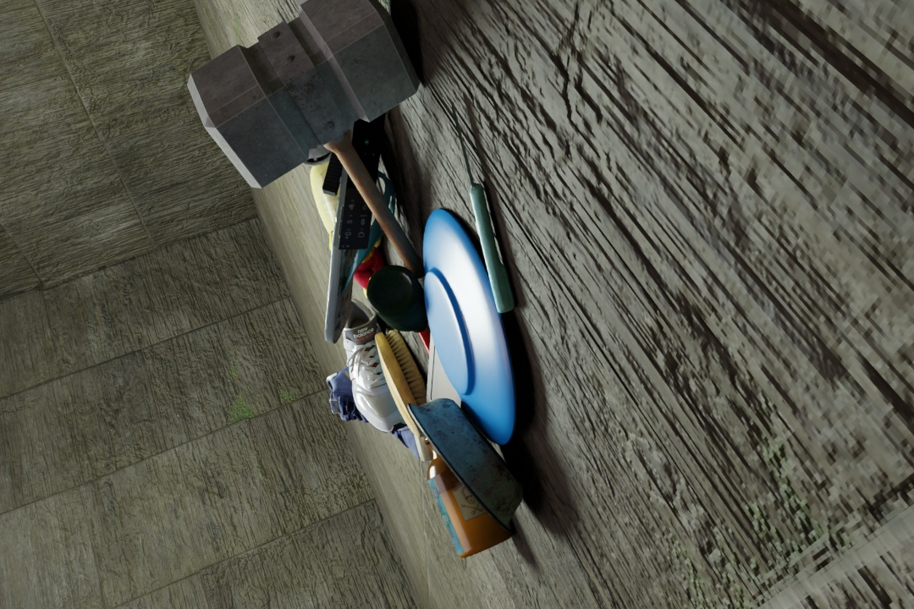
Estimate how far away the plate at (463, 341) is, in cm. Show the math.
Edges: (436, 209), (494, 443)
True size parallel to the image plane ≈ 22.3 cm
Apparent size = √((494 − 436)² + (443 − 209)²) = 241 px
Focal length ≈ 780 px
Distance = focal length × true size ÷ apparent size = 780 × 22.3 ÷ 241 = 72.2 cm
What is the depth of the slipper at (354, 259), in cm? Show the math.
Edges: (380, 171), (328, 342)
True size parallel to the image plane ≈ 19.9 cm
Apparent size = √((380 − 328)² + (342 − 171)²) = 179 px
Distance = focal length × true size ÷ apparent size = 780 × 19.9 ÷ 179 = 86.7 cm
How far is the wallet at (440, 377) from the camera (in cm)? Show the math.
Edges: (431, 335), (460, 406)
True size parallel to the image plane ≈ 8.5 cm
Apparent size = √((460 − 431)² + (406 − 335)²) = 77 px
Distance = focal length × true size ÷ apparent size = 780 × 8.5 ÷ 77 = 86.1 cm
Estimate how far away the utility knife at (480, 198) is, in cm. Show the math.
Edges: (451, 106), (503, 314)
True size parallel to the image plane ≈ 16.0 cm
Apparent size = √((503 − 451)² + (314 − 106)²) = 214 px
Distance = focal length × true size ÷ apparent size = 780 × 16.0 ÷ 214 = 58.3 cm
